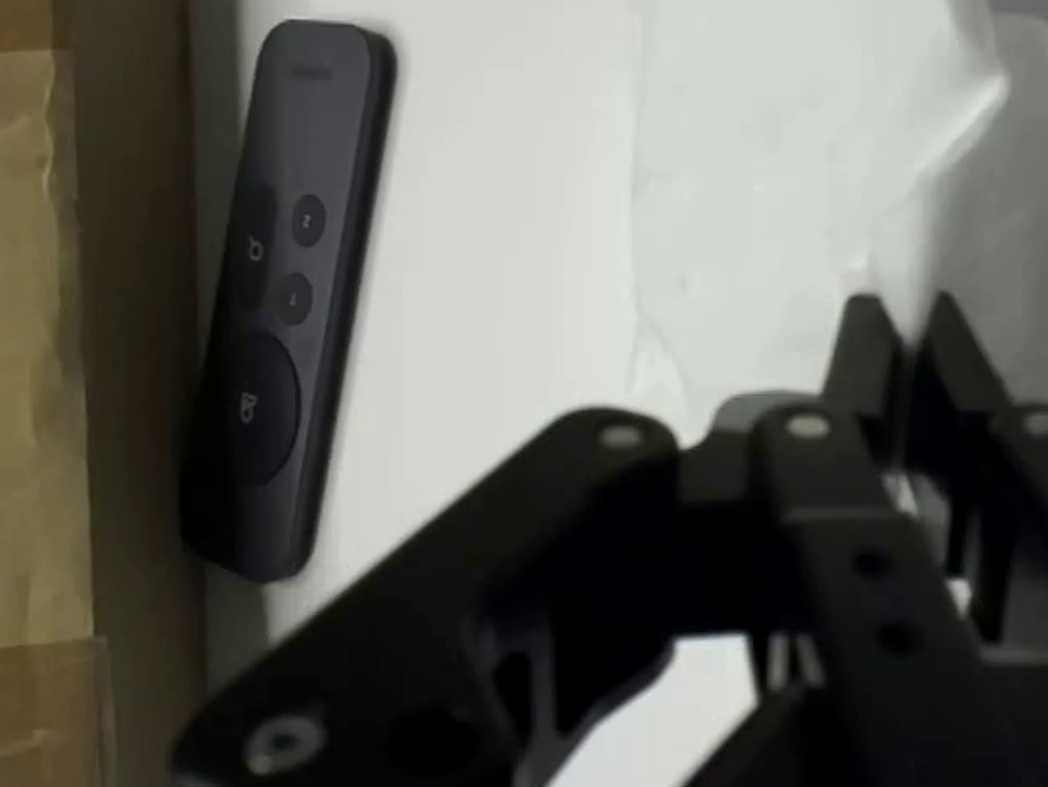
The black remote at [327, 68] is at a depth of thirty-one centimetres.
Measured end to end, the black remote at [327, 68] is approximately fourteen centimetres.
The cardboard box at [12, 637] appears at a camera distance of twenty-seven centimetres.
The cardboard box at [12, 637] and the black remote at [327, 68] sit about fifteen centimetres from each other.
